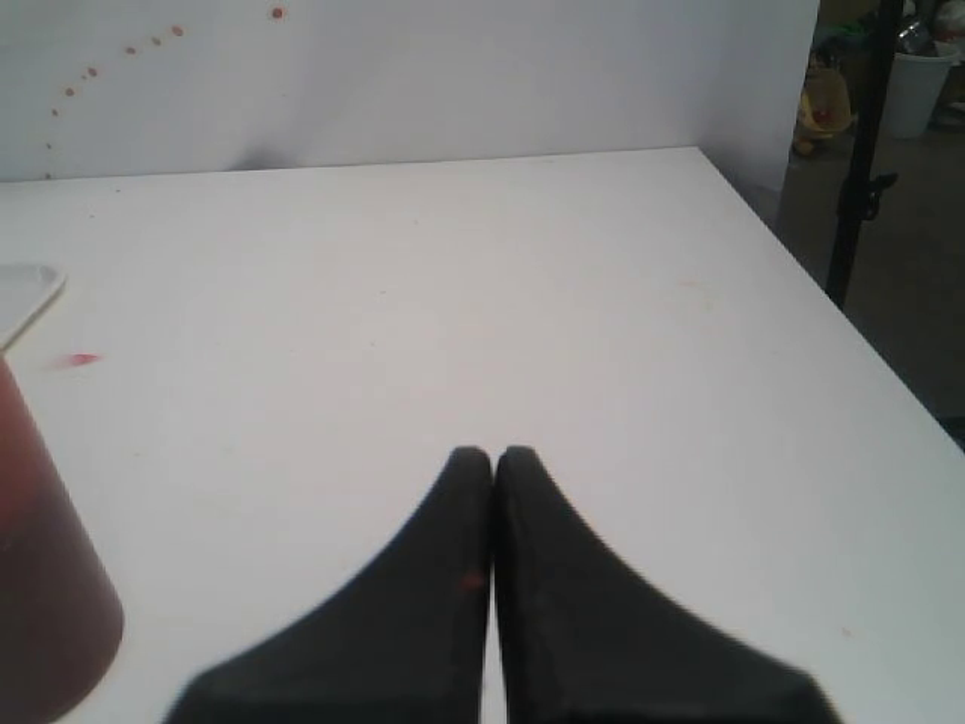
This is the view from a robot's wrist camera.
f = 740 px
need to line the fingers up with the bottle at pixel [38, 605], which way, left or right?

left

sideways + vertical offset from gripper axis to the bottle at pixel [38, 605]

left: 14.9 centimetres and down: 10.0 centimetres

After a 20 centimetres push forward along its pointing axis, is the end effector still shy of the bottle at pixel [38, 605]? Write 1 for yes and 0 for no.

0

